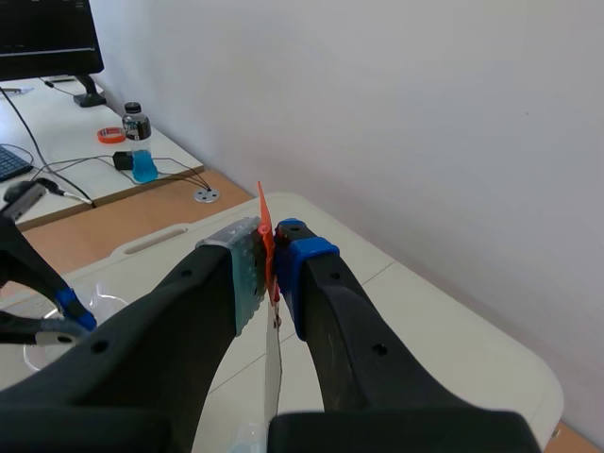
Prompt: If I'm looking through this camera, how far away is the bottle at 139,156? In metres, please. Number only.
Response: 1.047

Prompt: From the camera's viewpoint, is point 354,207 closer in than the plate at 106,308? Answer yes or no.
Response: No

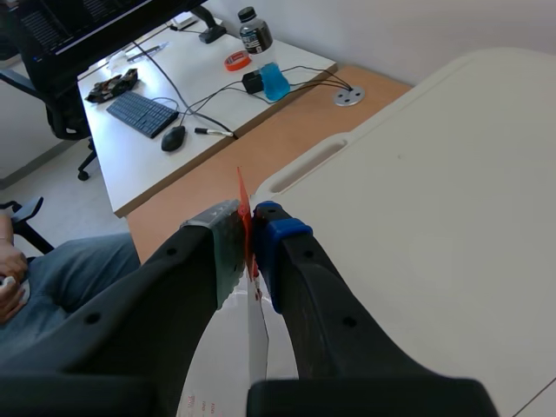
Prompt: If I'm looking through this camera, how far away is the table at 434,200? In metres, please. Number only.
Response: 0.297

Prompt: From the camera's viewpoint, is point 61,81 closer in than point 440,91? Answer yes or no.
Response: No

